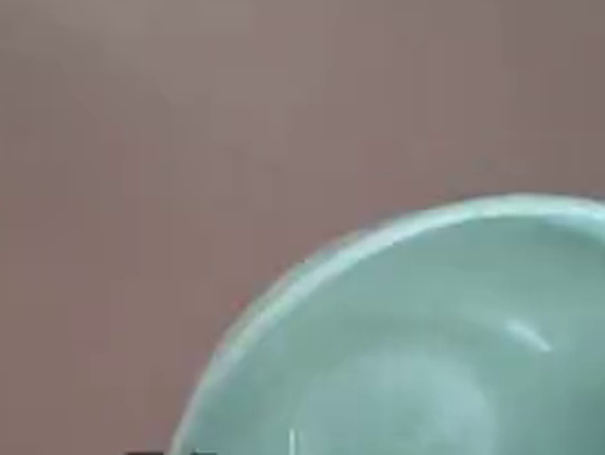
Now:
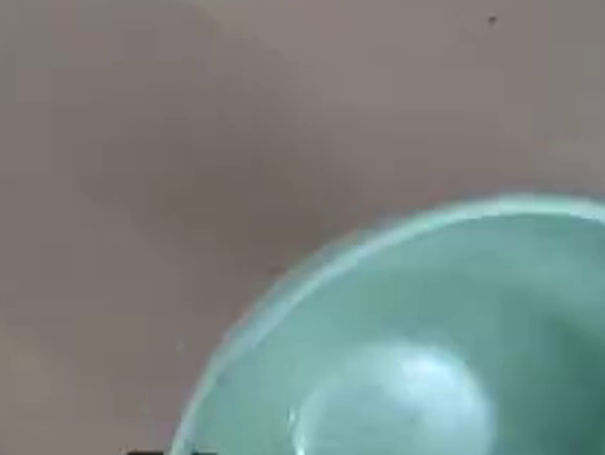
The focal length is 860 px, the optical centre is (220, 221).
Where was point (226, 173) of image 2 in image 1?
hidden
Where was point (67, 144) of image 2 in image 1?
[155, 315]
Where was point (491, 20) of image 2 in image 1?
hidden
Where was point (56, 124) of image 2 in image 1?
[149, 304]
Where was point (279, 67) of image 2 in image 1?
[274, 273]
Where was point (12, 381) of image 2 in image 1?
out of view
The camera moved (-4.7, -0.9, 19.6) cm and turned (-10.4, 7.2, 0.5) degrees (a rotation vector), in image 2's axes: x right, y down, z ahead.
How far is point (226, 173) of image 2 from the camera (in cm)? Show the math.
Match in image 1: hidden, so can't triangulate
Depth by eye ≈ 26.8 cm
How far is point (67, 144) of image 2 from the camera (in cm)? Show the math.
Match in image 1: (155, 315)
Lens distortion: small
Without the rotation = (155, 315) rotated by (10.4, -7.2, -0.5) degrees = (45, 160)
Disparity in x = 45 - 67 = -22 px
Pixels from centre = 45 - 220 = -175 px
Depth = (focal length * move right - pixels from centre * move ahead) / disparity = (860 * (-4.7) - (-175) * 19.6) / (-22) = (-4042 - (-3430)) / (-22) = -612 / (-22) = 27.8 cm
